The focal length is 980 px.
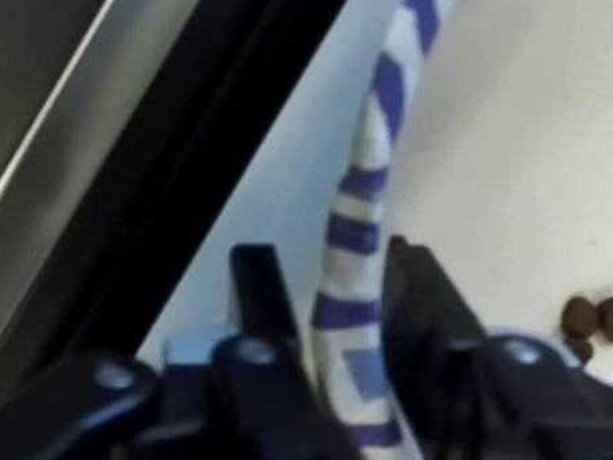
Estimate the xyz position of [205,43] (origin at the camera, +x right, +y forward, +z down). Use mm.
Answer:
(-23, 223, -43)

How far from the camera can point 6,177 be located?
0.673 ft

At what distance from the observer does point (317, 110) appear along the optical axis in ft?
0.68

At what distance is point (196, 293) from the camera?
0.670 ft

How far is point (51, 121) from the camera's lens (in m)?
0.21

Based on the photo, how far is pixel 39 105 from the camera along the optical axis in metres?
0.21

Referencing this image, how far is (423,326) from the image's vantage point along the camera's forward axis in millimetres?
147

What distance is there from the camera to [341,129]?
0.669ft

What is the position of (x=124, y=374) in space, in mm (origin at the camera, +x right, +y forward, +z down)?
(-23, 120, 18)

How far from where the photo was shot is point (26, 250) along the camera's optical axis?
21.0 cm

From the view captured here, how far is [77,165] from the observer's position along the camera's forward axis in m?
0.21

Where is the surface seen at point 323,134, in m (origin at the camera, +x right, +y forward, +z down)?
(0.003, 0.205, -0.020)
